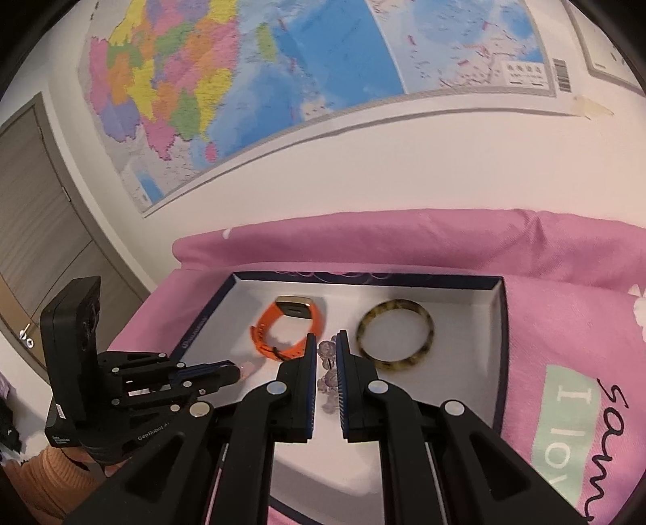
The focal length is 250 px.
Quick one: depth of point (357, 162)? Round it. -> 23 centimetres
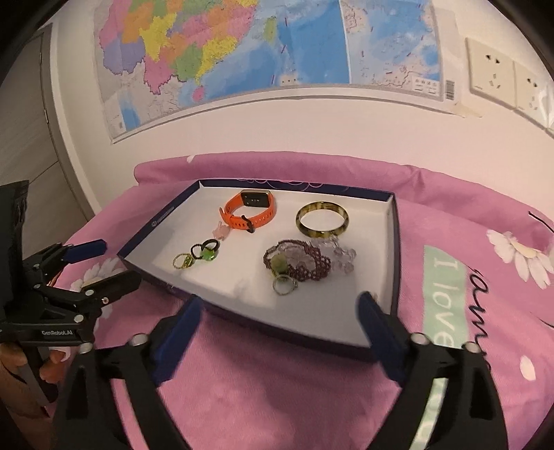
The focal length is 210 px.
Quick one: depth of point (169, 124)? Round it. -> 40 centimetres
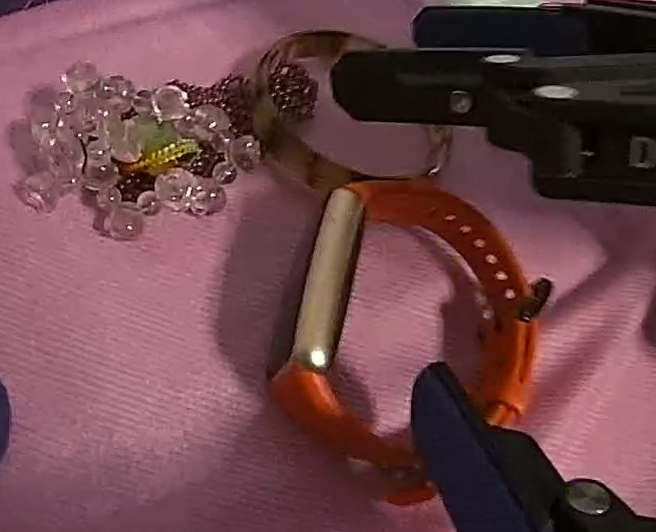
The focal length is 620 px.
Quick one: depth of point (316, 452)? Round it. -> 13 centimetres
